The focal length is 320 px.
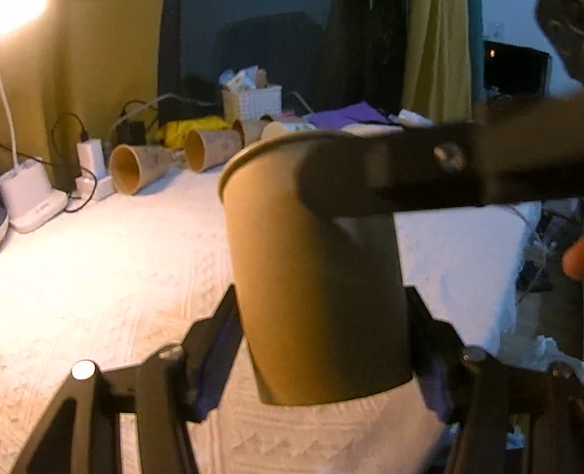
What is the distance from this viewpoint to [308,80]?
0.97 meters

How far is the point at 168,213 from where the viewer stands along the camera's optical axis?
1.234 feet

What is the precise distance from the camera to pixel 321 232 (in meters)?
0.08

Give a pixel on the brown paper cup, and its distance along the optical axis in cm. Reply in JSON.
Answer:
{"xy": [317, 288], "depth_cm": 8.1}

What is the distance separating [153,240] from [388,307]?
0.974 feet

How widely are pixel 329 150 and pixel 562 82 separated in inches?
83.77

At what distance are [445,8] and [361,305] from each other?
4.263ft

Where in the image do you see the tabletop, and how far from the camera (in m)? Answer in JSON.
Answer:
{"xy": [66, 293], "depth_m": 0.239}

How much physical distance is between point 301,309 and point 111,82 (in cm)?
54.2

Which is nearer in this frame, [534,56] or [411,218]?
[411,218]

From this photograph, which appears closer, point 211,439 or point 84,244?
point 211,439

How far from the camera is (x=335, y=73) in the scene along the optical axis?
3.619 feet

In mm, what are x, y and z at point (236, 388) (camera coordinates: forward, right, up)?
(178, -36, -94)

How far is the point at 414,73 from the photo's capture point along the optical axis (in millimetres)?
995

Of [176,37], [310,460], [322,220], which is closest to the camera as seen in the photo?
[322,220]

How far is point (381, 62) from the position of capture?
103.0 cm

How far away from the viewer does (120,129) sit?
453mm

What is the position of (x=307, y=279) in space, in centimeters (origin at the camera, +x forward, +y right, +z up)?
(8.2, 0.4, -1.1)

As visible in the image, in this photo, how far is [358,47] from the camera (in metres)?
1.04
